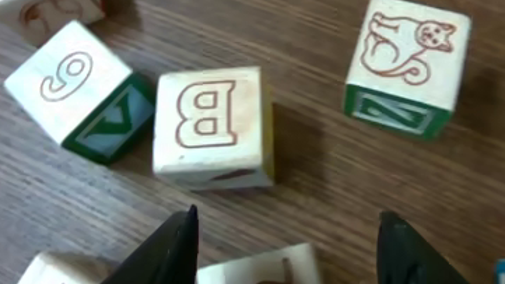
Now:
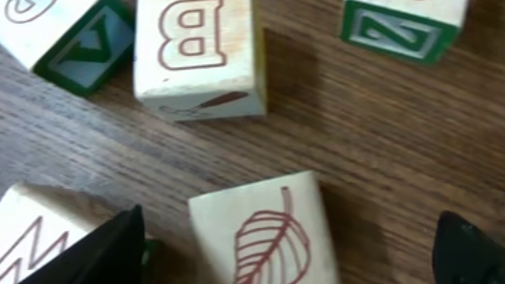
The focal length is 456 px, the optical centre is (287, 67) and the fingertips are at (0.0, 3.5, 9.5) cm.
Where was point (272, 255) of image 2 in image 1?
out of view
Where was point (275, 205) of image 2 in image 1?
[276, 276]
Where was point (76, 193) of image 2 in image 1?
[94, 259]
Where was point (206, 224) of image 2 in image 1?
out of view
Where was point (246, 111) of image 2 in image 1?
[255, 183]
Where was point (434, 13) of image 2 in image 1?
[428, 98]
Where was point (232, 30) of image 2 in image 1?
[243, 111]
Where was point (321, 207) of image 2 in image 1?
[318, 278]
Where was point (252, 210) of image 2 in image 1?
[255, 281]
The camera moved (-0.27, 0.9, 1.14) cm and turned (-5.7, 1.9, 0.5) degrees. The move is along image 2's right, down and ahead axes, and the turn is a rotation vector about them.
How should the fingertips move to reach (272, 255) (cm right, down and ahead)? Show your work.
Same point in image 1: out of view, so can't triangulate
Depth by eye ≈ 9.6 cm
Right of the camera = (x - centre x) · depth / focal length = (272 - 287) · 9.6 / 456 = -0.3 cm
Down from the camera = (y - centre y) · depth / focal length = (255 - 67) · 9.6 / 456 = 4.0 cm
Offset = (right, down, depth) - fingertips = (-0.3, 4.0, 9.6) - (0.0, 3.5, 9.5) = (-0.3, 0.5, 0.1) cm
Would the fingertips close on that exact spot? yes
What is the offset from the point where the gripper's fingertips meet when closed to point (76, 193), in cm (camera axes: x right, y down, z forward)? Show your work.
Same point in image 1: (94, 259)
Lens distortion: small
With the camera's turn undone = (94, 259) rotated by (5.7, -1.9, -0.5) degrees = (85, 212)
Parallax in y = 212 - 193 = 19 px
Pixels from centre = 212 - 67 = 145 px
Depth = (focal length · move down - pixels from centre · move ahead) / parallax = (456 · 0.9 - 145 · 1.14) / 19 = (410.4 - 165.3) / 19 = 245.1 / 19 = 12.9 cm
Right of the camera = (x - centre x) · depth / focal length = (76 - 287) · 12.9 / 456 = -6.0 cm
Down from the camera = (y - centre y) · depth / focal length = (193 - 67) · 12.9 / 456 = 3.6 cm
Offset = (right, down, depth) - fingertips = (-6.0, 3.6, 12.9) - (0.0, 3.5, 9.5) = (-6.0, 0.1, 3.4) cm
Would the fingertips close on that exact spot? no
